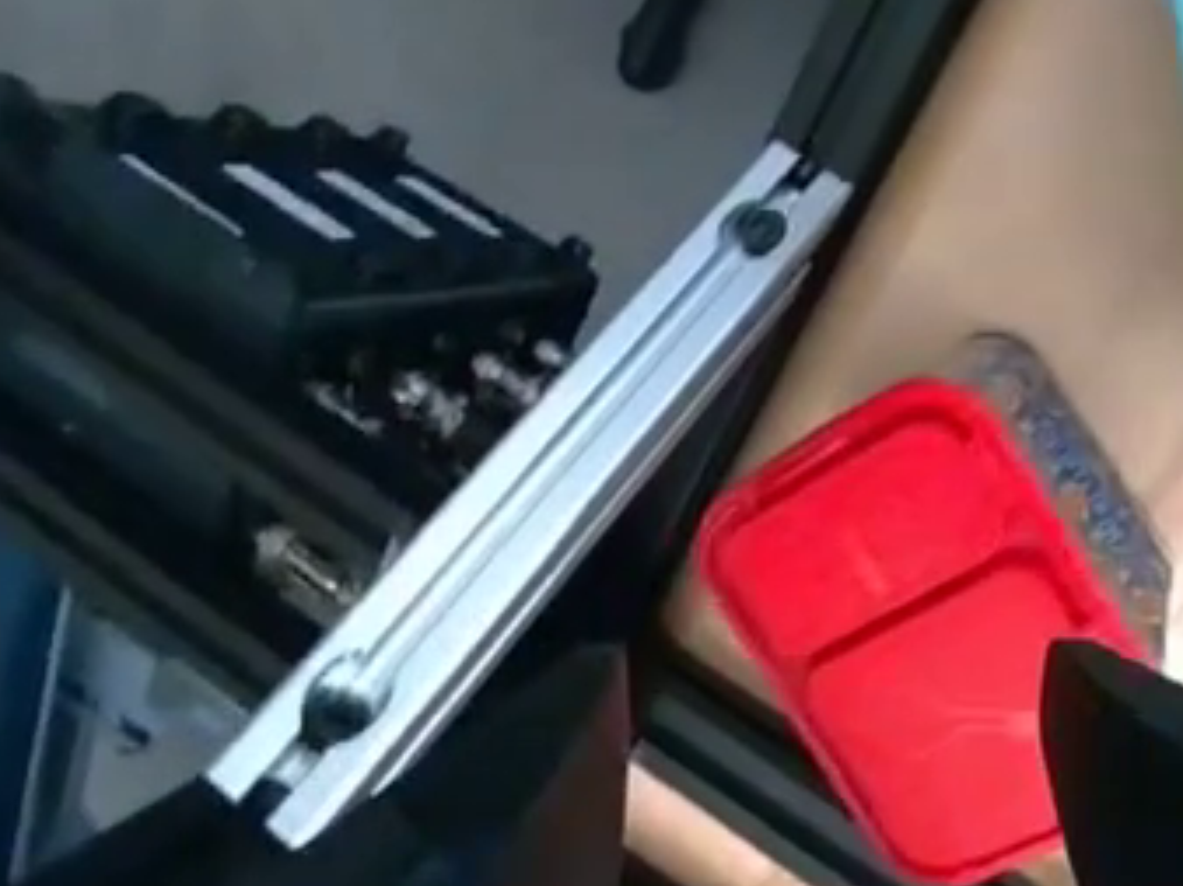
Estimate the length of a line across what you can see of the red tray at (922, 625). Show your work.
Actual size: about 4.9 cm
Opposite edges: (793, 728), (1082, 550)
Size in the image = sqrt((1082 - 793)^2 + (728 - 550)^2) = 339 px
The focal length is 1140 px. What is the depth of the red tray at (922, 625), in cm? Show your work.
Depth = focal length * actual size / size in the image = 1140 * 4.9 / 339 = 16.5 cm
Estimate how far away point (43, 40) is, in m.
1.404
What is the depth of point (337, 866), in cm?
6.4
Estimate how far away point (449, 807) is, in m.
0.071
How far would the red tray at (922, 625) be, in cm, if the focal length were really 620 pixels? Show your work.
Depth = focal length * actual size / size in the image = 620 * 4.9 / 339 = 9.0 cm
